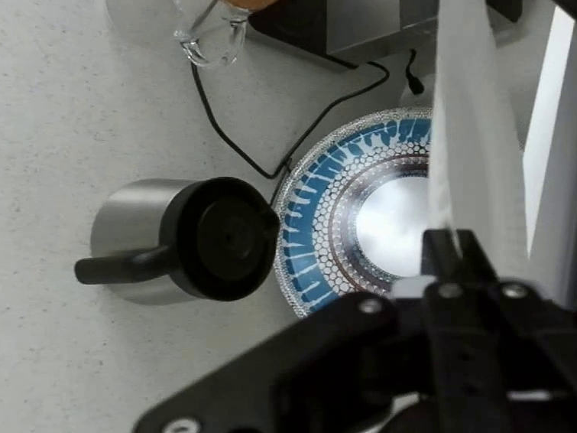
Compute the depth of the point at <199, 14> in camera coordinates. A rough figure will do.
80 centimeters
Hey, which is nearer the camera, the point at <364, 53> or the point at <568, 130>?
the point at <568, 130>
Which of the point at <129, 73> and the point at <325, 314> is the camera farther from?
the point at <129, 73>
I'd like to know the distance between the point at <364, 53> and the point at <568, 130>. A rough figure will do.
58 centimeters
